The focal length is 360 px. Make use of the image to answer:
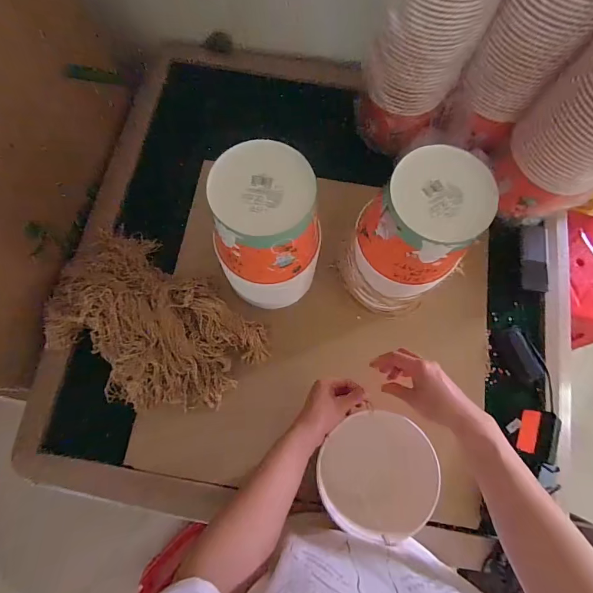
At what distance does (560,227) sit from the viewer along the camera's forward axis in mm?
723

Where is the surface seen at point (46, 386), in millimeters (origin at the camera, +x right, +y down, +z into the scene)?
(-414, 149, 600)

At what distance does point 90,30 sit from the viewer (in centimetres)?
63.2

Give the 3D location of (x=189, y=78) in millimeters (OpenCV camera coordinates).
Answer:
(-224, -458, 759)

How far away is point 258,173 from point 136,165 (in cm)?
45.1

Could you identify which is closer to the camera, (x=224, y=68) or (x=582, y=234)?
(x=224, y=68)

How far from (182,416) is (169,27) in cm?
73.0

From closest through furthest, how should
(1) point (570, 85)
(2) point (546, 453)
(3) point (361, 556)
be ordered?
(3) point (361, 556) → (1) point (570, 85) → (2) point (546, 453)

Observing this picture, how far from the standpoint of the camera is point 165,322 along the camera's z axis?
0.605 m

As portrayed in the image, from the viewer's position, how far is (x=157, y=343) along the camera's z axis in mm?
596

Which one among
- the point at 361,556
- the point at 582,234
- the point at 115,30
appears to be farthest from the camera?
the point at 582,234

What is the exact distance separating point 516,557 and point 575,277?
2.456 ft

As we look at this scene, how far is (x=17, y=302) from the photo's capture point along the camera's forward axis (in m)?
0.592

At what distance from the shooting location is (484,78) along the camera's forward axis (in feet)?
1.966

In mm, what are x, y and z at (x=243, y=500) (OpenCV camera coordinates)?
(-63, 241, 429)

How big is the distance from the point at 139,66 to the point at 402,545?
927mm

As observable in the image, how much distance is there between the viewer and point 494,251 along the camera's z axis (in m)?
0.694

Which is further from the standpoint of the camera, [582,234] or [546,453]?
[582,234]

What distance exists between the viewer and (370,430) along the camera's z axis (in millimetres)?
603

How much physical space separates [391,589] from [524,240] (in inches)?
23.94

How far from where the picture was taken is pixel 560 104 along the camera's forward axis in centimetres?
54.3

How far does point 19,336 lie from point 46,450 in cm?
18.8
